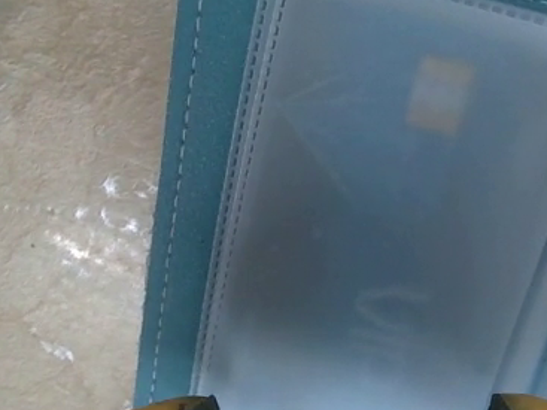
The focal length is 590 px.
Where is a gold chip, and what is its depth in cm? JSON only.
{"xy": [441, 97], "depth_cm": 9.4}
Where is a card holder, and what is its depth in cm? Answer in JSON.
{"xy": [195, 155], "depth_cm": 10.1}
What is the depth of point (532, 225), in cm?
10.0
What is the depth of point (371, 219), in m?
0.101
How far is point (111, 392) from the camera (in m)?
0.122
